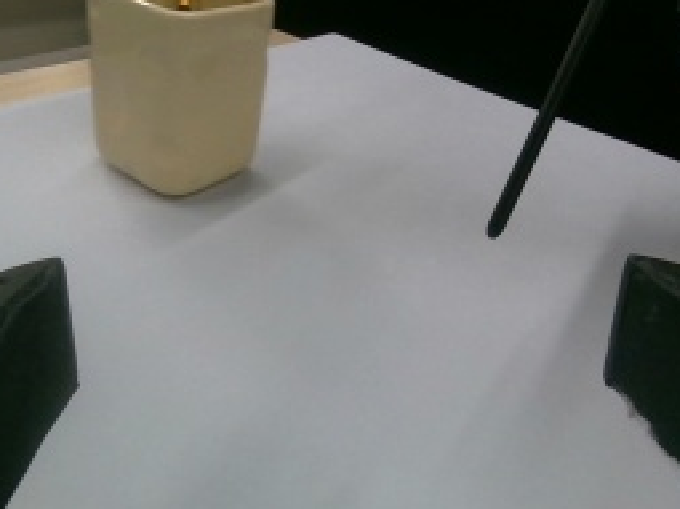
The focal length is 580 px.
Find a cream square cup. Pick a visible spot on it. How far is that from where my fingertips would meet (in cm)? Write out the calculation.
Where the fingertips would meet: at (330, 280), depth ≈ 11.4 cm
Cream square cup: at (180, 59), depth ≈ 29.1 cm
Ahead = object depth − fingertip depth = 29.1 − 11.4 = 17.7 cm
Right of the fingertips ≈ -6.1 cm
Down from the fingertips ≈ -10.0 cm
Distance = √(ahead² + right² + down²) = √(17.7² + (-6.1)² + (-10.0)²) = 21.2 cm
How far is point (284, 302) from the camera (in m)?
0.286
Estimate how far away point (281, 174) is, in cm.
39.0
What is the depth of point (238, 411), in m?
0.230
